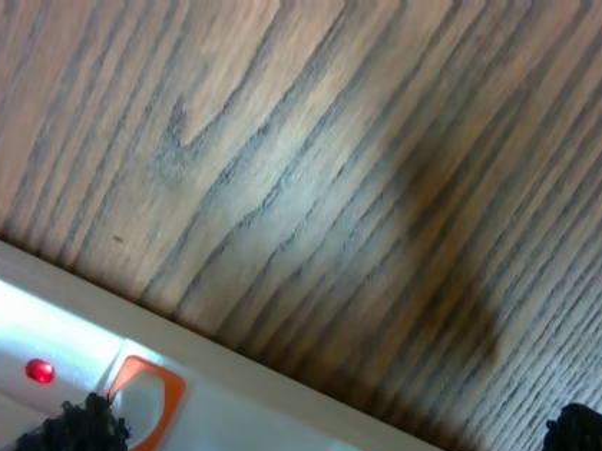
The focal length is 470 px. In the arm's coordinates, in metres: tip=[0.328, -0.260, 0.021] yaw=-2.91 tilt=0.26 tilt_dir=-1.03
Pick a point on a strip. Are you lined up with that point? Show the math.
Strip: pixel (221, 431)
Spot straight below the gripper: (352, 368)
Error right in the image ≈ -0.028 m
Error up in the image ≈ -0.007 m
Image right, in the arm's axes = (cos(yaw), sin(yaw)) = (cos(-2.91), sin(-2.91)) = (-0.973, -0.230)
Image up, in the arm's axes = (-sin(yaw), cos(yaw)) = (0.230, -0.973)
Move = error right × image right + error up × image up = -0.028 × (-0.973, -0.230) + (-0.007) × (0.230, -0.973) = (0.026, 0.013) m
Target = tip + move = (0.328, -0.260) + (0.026, 0.013) = (0.354, -0.247) m
Distance to move = √(0.026² + 0.013²) = 0.029 m
Lined up (within 0.02 m)? 0.029 ≥ 0.02, so no
